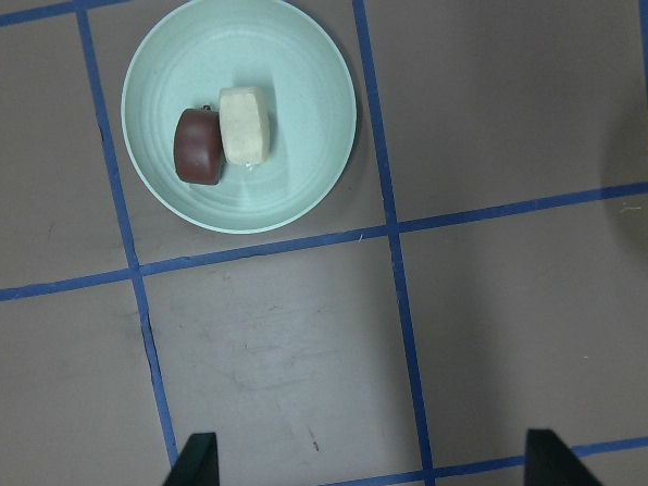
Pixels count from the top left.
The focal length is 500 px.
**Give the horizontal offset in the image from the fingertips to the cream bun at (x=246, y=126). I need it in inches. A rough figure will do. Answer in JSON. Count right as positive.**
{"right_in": -3}

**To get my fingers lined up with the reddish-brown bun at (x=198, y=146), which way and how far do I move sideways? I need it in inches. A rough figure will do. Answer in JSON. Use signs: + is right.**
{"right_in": -5}

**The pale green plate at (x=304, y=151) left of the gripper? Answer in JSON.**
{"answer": true}

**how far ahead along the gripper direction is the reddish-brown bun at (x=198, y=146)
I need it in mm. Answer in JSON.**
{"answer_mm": 266}

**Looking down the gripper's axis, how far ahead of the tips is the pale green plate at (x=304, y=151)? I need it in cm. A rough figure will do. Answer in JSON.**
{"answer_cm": 30}

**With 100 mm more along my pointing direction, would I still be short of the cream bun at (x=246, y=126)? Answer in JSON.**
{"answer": true}

